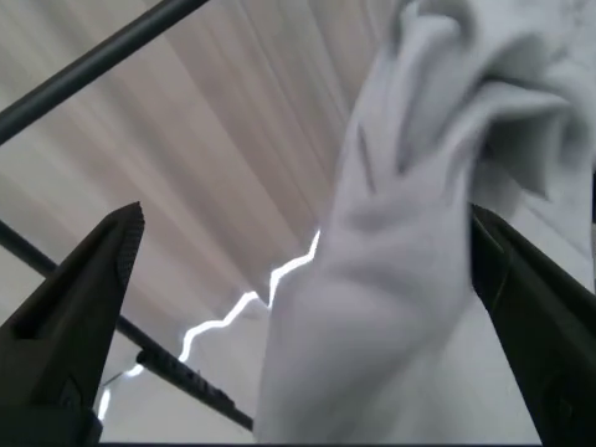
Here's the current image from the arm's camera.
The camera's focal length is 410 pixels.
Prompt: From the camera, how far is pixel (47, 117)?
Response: 35.1 inches

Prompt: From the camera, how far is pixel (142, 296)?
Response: 50.6 inches

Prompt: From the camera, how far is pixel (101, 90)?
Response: 36.6 inches

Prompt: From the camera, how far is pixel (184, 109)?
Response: 42.0 inches

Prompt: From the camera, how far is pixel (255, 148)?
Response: 49.0 inches

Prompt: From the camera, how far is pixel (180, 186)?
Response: 45.9 inches

